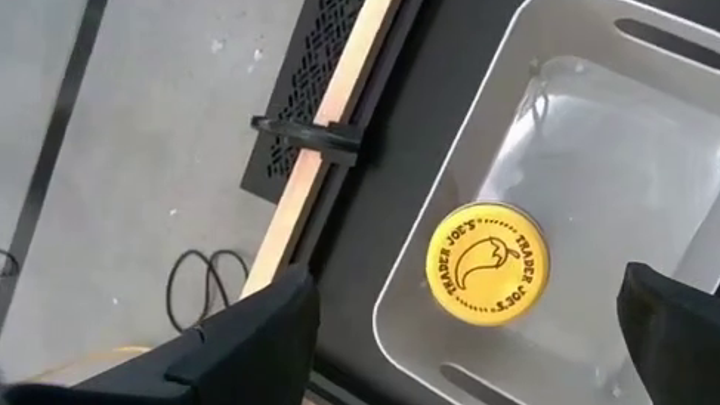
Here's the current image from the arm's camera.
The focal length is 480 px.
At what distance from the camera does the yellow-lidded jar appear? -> 18.2 centimetres
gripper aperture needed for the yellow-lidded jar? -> 4.6 centimetres
